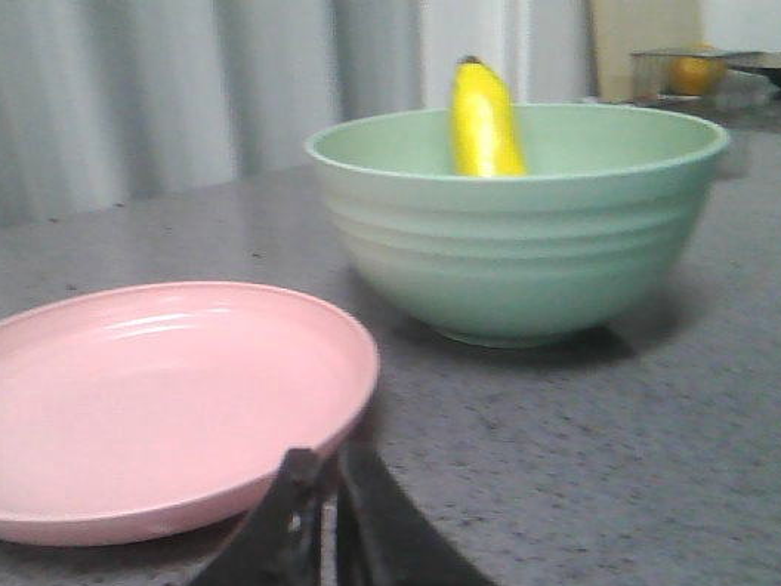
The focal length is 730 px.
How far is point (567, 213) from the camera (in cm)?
28.1
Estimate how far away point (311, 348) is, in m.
0.342
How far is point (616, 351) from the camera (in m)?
0.362
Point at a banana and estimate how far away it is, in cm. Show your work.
Location: (488, 151)
Endpoints: (451, 119), (513, 113)
Size in the image = sqrt((513 - 451)**2 + (119 - 113)**2) = 62 px
True size ~ 3.5 cm
Depth = focal length * true size / size in the image = 730 * 3.5 / 62 = 41.2 cm
